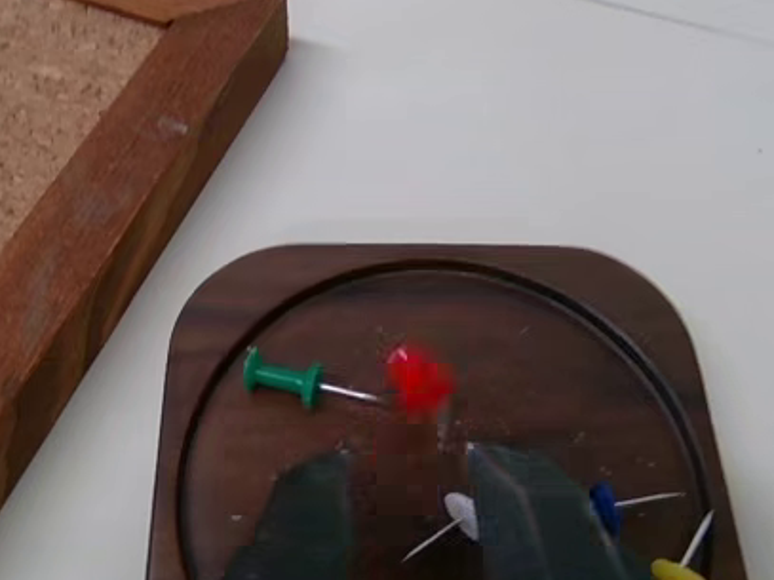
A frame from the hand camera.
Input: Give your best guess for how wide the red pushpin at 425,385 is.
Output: 1.2 centimetres
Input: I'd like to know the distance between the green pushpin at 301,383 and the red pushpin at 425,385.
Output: 2.0 centimetres
